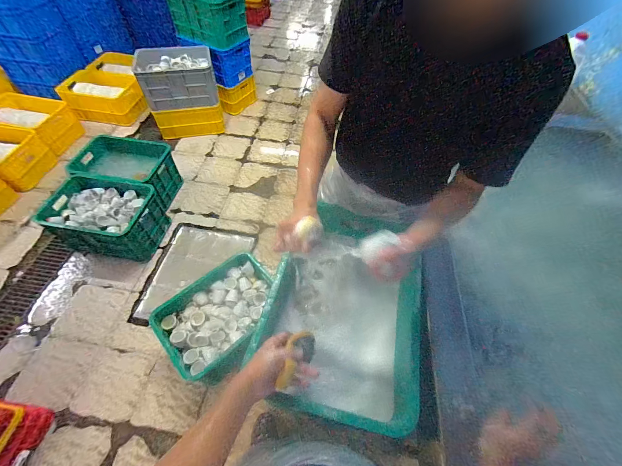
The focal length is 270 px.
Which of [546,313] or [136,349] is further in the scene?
[136,349]

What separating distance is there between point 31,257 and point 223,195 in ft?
4.116

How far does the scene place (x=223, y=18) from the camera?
2.229 meters

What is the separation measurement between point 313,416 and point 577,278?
933mm

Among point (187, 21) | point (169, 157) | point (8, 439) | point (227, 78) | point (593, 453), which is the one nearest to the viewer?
point (593, 453)

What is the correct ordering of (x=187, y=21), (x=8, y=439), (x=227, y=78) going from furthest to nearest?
(x=227, y=78)
(x=187, y=21)
(x=8, y=439)

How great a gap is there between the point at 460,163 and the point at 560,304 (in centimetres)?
61.8

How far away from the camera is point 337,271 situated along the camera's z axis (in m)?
0.857

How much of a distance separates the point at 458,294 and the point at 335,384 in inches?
15.71

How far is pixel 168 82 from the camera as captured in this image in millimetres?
2216

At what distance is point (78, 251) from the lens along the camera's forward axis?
5.653ft

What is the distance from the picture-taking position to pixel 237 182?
85.91 inches

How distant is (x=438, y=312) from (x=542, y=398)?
0.959 ft

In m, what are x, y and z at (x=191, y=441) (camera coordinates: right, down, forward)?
(-0.172, 0.301, 0.395)

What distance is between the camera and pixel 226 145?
7.933 feet

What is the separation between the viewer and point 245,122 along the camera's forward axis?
2.667 metres

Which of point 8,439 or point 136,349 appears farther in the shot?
point 136,349

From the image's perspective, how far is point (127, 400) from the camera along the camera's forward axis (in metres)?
1.274

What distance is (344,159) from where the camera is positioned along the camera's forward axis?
0.760m

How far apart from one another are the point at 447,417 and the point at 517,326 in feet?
1.296

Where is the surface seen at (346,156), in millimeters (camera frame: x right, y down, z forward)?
(97, -211, 757)

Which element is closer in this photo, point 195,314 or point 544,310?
point 544,310

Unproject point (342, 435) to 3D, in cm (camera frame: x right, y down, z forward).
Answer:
(6.0, 38.2, 51.7)
